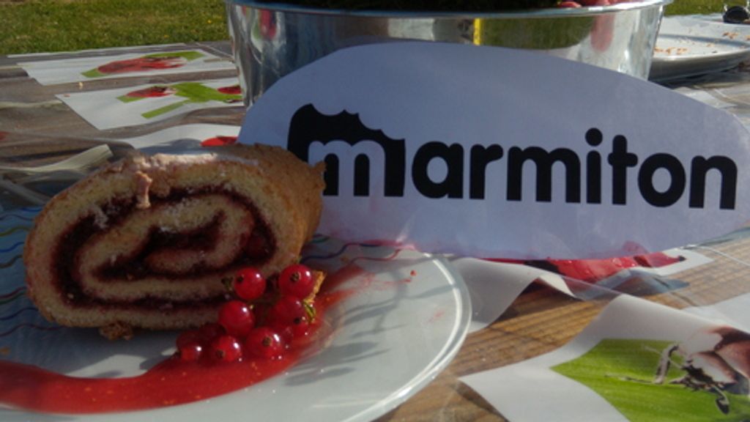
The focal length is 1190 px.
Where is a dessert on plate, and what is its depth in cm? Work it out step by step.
Position in the image: (168, 235)
Endpoints: (26, 282), (321, 185)
Size in the image = √((321 − 26)² + (282 − 185)²) = 311 px
Real size ≈ 9.0 cm
Distance = focal length × real size ÷ size in the image = 1190 × 9.0 ÷ 311 = 34.4 cm
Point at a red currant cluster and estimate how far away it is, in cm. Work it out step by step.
Position in the image: (255, 318)
Endpoints: (182, 358), (315, 283)
Size in the image = √((315 − 182)² + (358 − 283)²) = 153 px
Real size ≈ 4.1 cm
Distance = focal length × real size ÷ size in the image = 1190 × 4.1 ÷ 153 = 31.9 cm
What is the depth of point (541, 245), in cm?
36.5
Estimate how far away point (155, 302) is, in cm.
34.3
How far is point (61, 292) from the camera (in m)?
0.334
